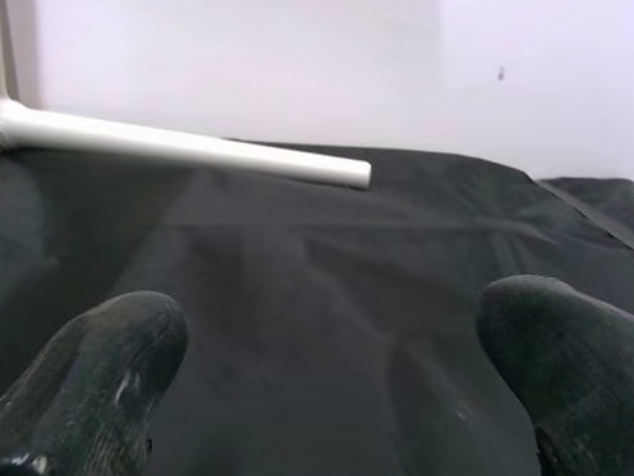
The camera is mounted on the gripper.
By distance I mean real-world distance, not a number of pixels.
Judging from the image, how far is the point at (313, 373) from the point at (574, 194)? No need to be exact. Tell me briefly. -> Best guess: 44 centimeters.
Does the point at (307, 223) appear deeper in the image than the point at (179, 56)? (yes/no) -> No
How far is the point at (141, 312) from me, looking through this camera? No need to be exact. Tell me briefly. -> I'd say 8 centimeters.
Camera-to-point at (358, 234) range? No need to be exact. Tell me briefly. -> Roughly 30 centimeters from the viewpoint.
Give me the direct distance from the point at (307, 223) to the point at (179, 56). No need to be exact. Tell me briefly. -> About 33 centimeters.
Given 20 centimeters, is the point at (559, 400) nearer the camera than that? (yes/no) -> Yes
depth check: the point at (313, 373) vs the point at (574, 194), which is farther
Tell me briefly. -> It would be the point at (574, 194).
